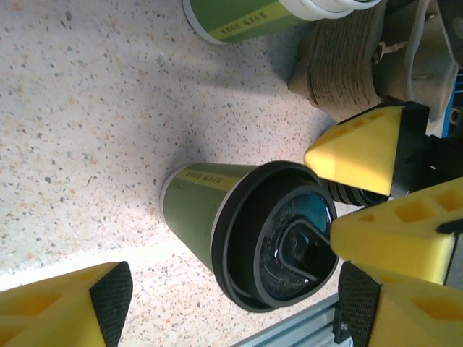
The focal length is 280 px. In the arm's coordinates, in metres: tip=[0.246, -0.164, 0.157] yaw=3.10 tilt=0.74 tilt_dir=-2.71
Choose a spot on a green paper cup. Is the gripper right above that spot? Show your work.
Green paper cup: pixel (255, 222)
Spot straight below the gripper: (110, 195)
Offset right in the image: about 0.037 m
Offset up in the image: about 0.003 m
Image right, in the arm's axes = (cos(yaw), sin(yaw)) = (cos(3.10), sin(3.10)) = (-0.999, 0.042)
Image up, in the arm's axes = (-sin(yaw), cos(yaw)) = (-0.042, -0.999)
Move = offset right * image right + offset up * image up = 0.037 * (-0.999, 0.042) + 0.003 * (-0.042, -0.999) = (-0.037, -0.001) m
Target = tip + move = (0.246, -0.164) + (-0.037, -0.001) = (0.209, -0.165) m
Length of the move = sqrt((-0.037)^2 + (-0.001)^2) = 0.037 m
Lined up (within 0.02 m)? 0.037 >= 0.02, so no
